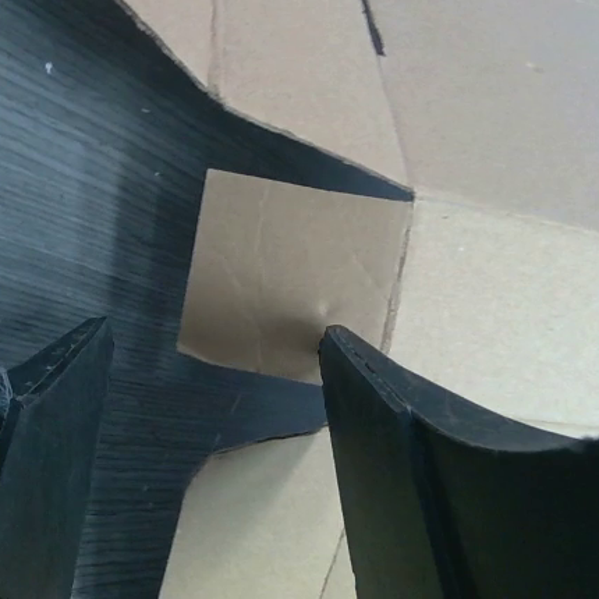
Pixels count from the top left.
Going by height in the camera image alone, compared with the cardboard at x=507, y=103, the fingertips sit lower.
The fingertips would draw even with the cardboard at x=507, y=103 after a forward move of 94mm.
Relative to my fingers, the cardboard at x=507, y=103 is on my right.
